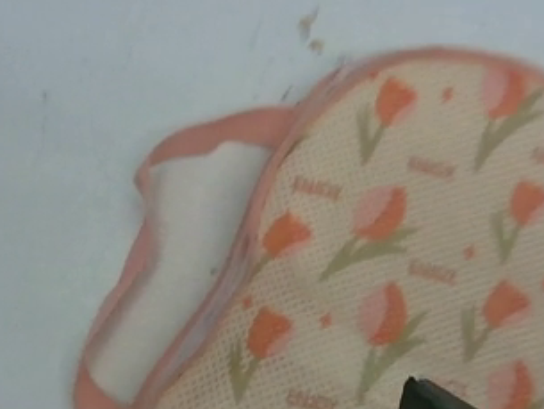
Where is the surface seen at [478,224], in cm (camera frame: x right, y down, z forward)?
(9.5, 1.0, 32.6)

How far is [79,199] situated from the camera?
342 mm

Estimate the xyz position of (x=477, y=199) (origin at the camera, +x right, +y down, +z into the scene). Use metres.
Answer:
(0.095, -0.002, 0.328)

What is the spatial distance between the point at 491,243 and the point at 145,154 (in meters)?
0.172

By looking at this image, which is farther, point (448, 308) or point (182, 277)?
point (182, 277)

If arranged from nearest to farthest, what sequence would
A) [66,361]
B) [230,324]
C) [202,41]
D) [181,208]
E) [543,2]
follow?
[230,324]
[66,361]
[181,208]
[202,41]
[543,2]

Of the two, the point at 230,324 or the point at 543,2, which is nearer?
the point at 230,324

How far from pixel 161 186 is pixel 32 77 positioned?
0.087 metres

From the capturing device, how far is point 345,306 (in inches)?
12.08

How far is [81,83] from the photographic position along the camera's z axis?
0.359 meters

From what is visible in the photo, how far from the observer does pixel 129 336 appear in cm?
32.5

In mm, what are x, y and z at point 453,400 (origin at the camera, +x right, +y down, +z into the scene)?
(34, 37, 128)

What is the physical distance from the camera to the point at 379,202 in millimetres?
320

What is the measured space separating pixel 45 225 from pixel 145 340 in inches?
2.94

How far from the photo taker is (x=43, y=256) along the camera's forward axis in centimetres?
33.1

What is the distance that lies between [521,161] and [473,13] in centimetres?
10.6

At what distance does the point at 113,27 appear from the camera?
370 mm

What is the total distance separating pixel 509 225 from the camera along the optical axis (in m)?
0.326

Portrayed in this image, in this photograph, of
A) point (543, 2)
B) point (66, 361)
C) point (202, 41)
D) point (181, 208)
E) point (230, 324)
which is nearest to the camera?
point (230, 324)

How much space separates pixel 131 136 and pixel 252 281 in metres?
0.105

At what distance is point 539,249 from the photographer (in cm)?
32.5

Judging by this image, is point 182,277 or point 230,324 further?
point 182,277

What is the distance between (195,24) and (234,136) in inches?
2.61
